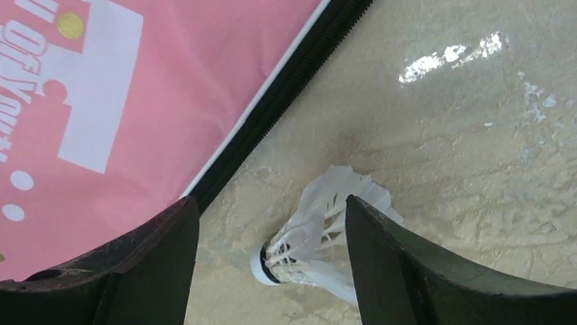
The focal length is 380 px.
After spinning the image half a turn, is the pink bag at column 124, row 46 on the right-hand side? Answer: yes
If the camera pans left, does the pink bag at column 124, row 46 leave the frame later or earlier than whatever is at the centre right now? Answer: later
